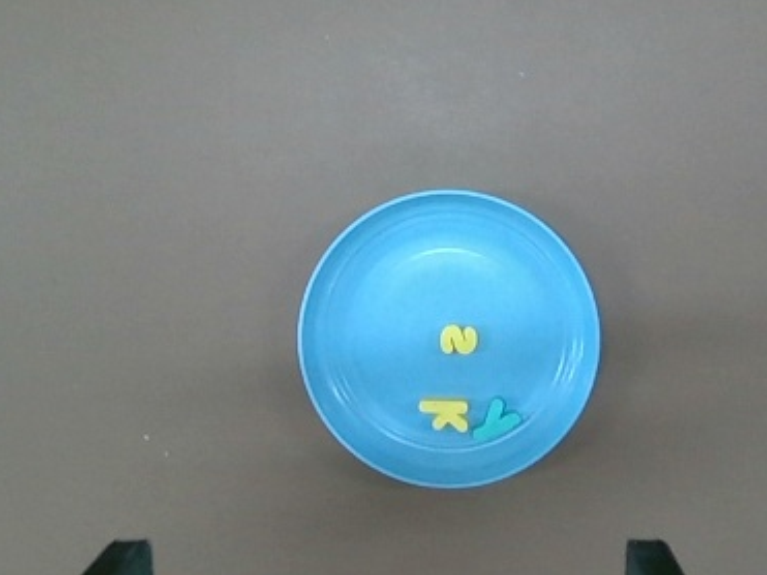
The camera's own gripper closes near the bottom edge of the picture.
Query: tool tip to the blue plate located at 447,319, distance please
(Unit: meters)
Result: 0.378 m.
